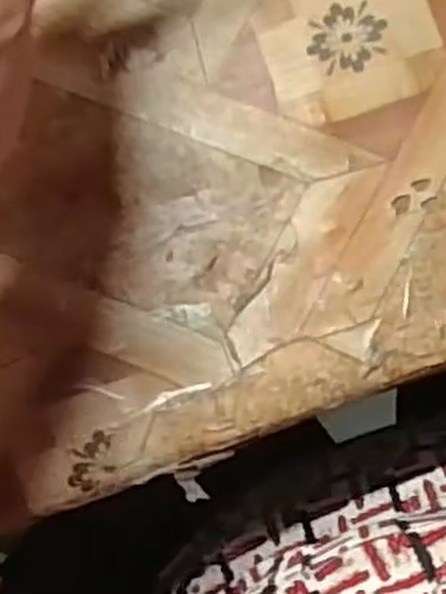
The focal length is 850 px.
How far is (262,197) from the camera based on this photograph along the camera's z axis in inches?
12.14

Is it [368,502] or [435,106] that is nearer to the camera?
[435,106]

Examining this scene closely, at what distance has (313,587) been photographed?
294mm

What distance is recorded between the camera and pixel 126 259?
0.313 metres

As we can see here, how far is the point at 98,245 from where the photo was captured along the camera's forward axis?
0.316 metres

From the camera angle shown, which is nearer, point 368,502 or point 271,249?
point 271,249

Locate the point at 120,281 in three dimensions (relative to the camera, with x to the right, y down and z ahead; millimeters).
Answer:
(-36, -6, 312)

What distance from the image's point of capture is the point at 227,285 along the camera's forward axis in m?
0.305

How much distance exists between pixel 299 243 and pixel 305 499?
0.133 m

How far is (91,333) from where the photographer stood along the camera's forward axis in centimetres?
31.1

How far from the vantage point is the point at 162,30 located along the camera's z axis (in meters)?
0.323

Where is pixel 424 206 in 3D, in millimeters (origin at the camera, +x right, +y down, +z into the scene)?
(72, -32, 299)

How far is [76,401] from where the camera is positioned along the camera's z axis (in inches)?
12.14

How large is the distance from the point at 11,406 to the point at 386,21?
0.639ft

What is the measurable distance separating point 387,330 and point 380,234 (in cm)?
3.5

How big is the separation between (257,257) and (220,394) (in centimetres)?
5.0

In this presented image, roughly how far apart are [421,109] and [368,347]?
0.088 meters

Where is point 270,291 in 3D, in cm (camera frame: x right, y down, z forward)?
(1.7, -0.2, 30.2)

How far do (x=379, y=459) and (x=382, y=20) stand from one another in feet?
0.630

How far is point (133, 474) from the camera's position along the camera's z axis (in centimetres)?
30.4
